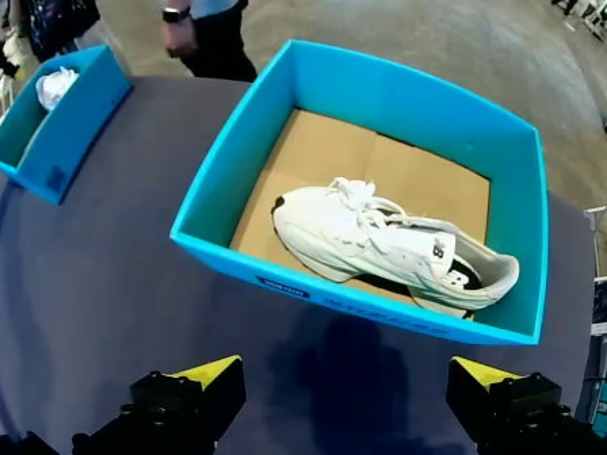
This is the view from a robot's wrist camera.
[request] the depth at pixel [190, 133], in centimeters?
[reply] Roughly 45.3 cm.
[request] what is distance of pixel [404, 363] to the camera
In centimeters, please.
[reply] Estimated at 32.0 cm.
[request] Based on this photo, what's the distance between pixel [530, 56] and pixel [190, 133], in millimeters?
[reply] About 3277 mm.
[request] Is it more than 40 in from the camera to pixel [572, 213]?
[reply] No
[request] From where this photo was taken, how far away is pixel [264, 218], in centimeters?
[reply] The depth is 38.8 cm.
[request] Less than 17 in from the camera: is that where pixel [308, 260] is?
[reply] Yes
